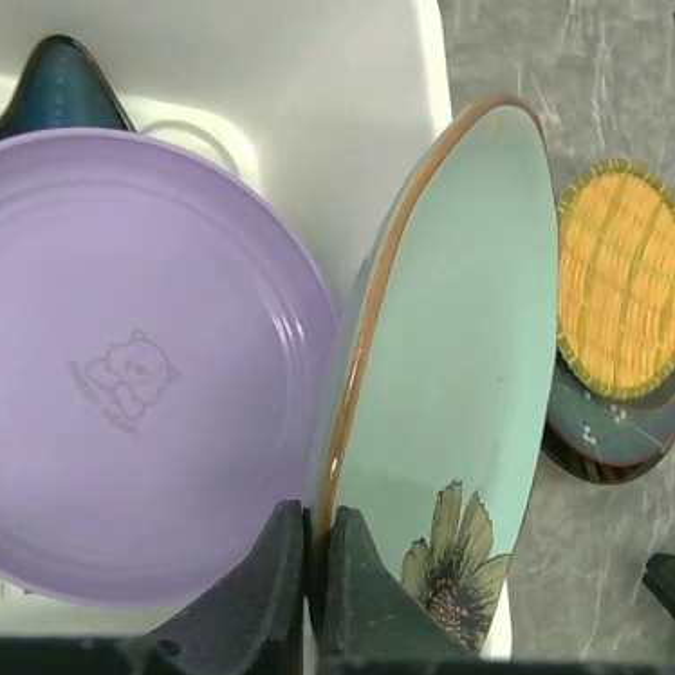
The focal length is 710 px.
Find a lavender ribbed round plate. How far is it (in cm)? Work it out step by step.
Location: (96, 329)
Edges: (43, 592), (132, 133)
Apparent size = √((132 - 43)² + (592 - 133)²) = 468 px
Physical size ≈ 19.3 cm
Distance from the camera = focal length × physical size / apparent size = 710 × 19.3 / 468 = 29.3 cm
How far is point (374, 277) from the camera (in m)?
0.139
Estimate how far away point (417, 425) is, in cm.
20.3
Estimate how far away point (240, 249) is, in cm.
33.1
